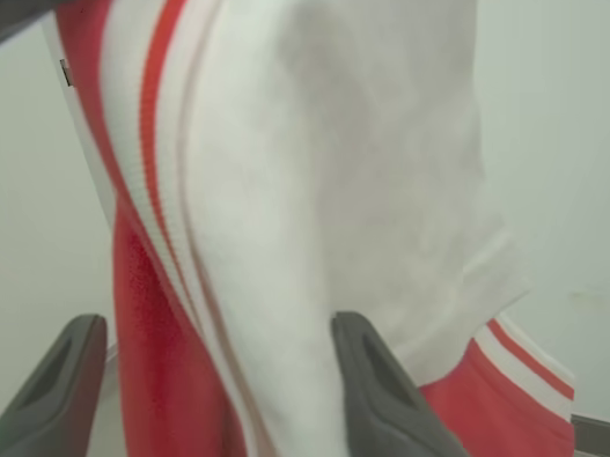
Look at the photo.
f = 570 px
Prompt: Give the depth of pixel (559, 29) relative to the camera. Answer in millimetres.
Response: I'd say 524 millimetres.

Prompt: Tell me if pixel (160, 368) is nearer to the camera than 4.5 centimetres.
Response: no

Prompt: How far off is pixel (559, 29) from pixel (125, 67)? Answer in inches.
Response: Best guess: 20.2 inches.

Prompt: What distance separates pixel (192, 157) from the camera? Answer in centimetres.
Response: Roughly 9.0 centimetres from the viewpoint.

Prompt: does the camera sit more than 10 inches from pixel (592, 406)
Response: yes

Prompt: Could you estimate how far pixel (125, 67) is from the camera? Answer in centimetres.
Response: 9.2 centimetres, roughly.

